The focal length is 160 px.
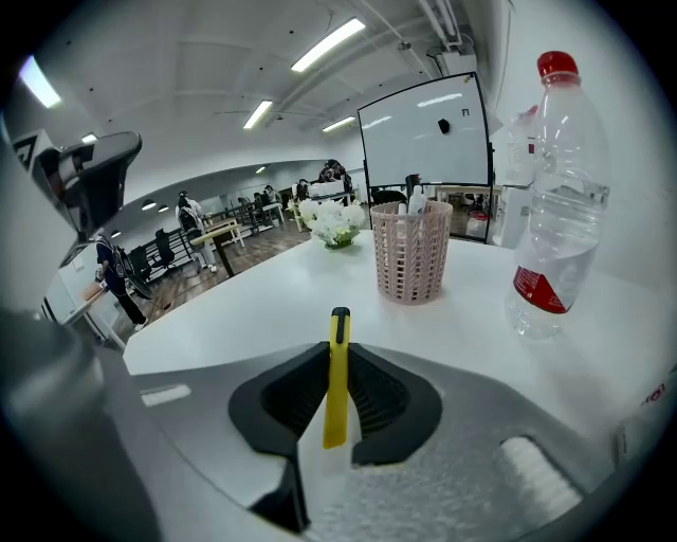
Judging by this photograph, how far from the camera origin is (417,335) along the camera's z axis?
0.133m

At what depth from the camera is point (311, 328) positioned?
165 mm

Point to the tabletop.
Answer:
[264, 307]

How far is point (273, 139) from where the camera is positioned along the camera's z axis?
13.114 feet

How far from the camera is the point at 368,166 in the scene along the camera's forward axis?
1578 mm

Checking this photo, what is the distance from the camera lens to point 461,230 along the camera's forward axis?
226.7 cm

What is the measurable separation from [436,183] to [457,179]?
185 millimetres

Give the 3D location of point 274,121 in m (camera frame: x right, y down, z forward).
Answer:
(-1.909, -4.308, 3.616)

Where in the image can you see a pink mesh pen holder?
[409,253]

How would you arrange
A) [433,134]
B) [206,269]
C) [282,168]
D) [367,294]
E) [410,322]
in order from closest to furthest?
[410,322]
[367,294]
[433,134]
[206,269]
[282,168]

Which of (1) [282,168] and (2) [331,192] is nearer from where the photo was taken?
(2) [331,192]

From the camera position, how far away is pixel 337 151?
5233 mm

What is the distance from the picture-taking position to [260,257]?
107.08 inches

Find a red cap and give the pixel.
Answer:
[557,66]

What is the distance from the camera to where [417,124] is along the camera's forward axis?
0.999m

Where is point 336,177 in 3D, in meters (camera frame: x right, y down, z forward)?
(-0.030, -1.996, 3.363)

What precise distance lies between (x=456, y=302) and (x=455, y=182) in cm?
137.5

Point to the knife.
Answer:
[335, 387]

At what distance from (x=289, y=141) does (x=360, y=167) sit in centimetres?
255.7

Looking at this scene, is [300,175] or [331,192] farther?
[300,175]

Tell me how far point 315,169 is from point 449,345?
670.0cm
